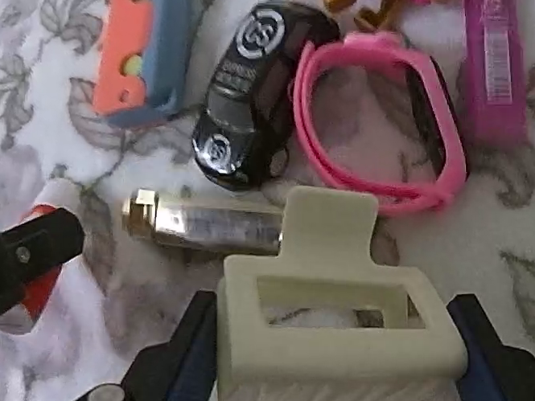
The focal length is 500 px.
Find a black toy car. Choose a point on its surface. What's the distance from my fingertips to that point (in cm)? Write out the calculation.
Where the fingertips would meet: pixel (334, 309), depth ~ 12.9 cm
Black toy car: pixel (246, 123), depth ~ 16.6 cm
Ahead = object depth - fingertip depth = 16.6 - 12.9 = 3.7 cm
Right of the fingertips ~ -2.9 cm
Down from the fingertips ~ -5.3 cm
Straight-line distance = sqrt(ahead**2 + right**2 + down**2) = sqrt(3.7**2 + (-2.9)**2 + (-5.3)**2) = 7.1 cm
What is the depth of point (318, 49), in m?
0.16
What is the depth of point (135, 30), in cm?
19.5
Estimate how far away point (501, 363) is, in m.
0.09
